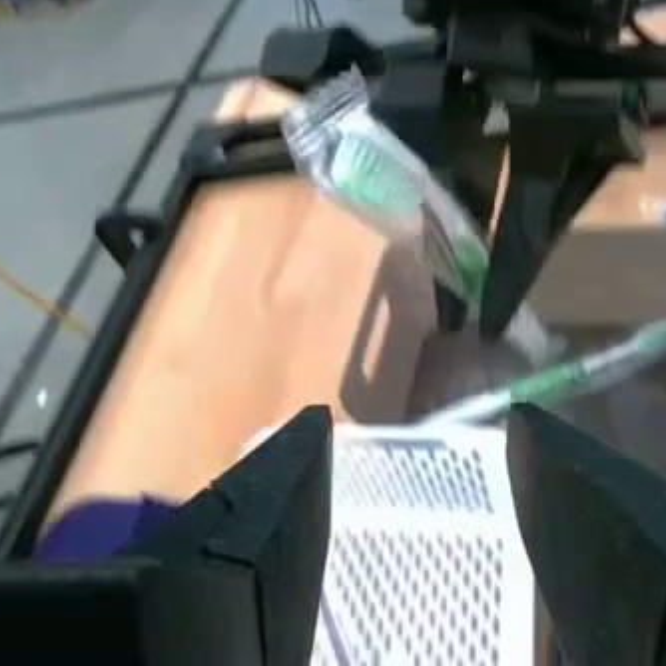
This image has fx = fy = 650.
1. Relative to my fingertips, how far to the side is the white perforated plastic basket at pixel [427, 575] in cm?
3 right
2. How far forward along the tool axis does the white perforated plastic basket sit relative to the gripper's fingertips in cm? Digits only.
18
3. Q: Based on the wrist camera image, which vertical direction must the end effector shift to point directly at the white perforated plastic basket?
down
